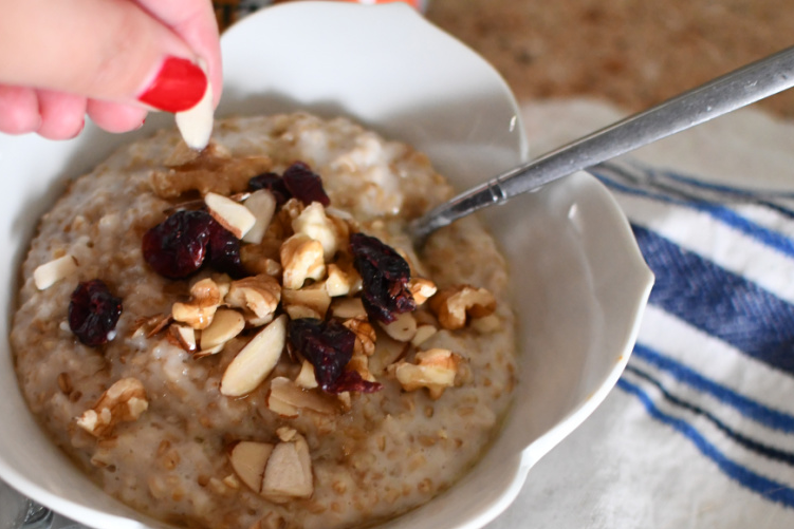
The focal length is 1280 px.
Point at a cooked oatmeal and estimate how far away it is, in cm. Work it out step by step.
Position in the image: (265, 331)
Opposite edges: (18, 304), (513, 357)
Span in the image = √((513 − 18)² + (357 − 304)²) = 498 px
Actual span ≈ 11.2 cm
Distance from the camera = focal length × actual span ÷ span in the image = 1280 × 11.2 ÷ 498 = 28.8 cm
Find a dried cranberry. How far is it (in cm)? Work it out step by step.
Position in the image: (382, 279)
Opposite edges: (359, 232), (397, 316)
Span in the image = √((397 − 359)² + (316 − 232)²) = 92 px
Actual span ≈ 2.0 cm
Distance from the camera = focal length × actual span ÷ span in the image = 1280 × 2.0 ÷ 92 = 27.8 cm
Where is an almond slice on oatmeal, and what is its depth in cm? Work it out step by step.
Position in the image: (256, 359)
Opposite edges: (225, 395), (288, 318)
Span in the image = √((288 − 225)² + (395 − 318)²) = 99 px
Actual span ≈ 2.2 cm
Distance from the camera = focal length × actual span ÷ span in the image = 1280 × 2.2 ÷ 99 = 28.4 cm
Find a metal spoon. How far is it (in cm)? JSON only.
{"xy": [656, 123], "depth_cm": 29.3}
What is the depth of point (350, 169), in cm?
31.7
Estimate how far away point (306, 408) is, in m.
0.281
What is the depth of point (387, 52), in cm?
34.4
